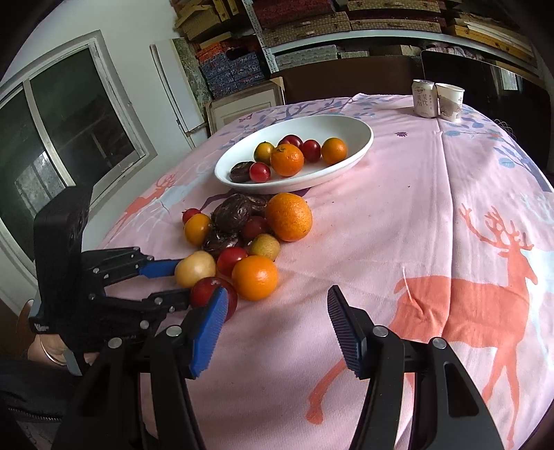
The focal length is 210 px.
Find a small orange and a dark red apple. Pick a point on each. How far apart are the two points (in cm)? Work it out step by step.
Small orange: at (255, 275), depth ≈ 15.8 cm
Dark red apple: at (200, 294), depth ≈ 15.1 cm
Offset across the image ≈ 4.4 cm
Depth offset = 15.8 - 15.1 = 0.7 cm
Total distance = √(offset across the image² + depth offset²) = √(4.4² + 0.7²) = 4.5 cm
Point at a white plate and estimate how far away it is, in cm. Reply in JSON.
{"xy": [356, 135], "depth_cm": 29.7}
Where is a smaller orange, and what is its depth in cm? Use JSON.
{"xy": [333, 149], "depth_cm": 25.3}
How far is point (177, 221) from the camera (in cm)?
31.2
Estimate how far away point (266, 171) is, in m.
0.277
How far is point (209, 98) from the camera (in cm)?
142.0
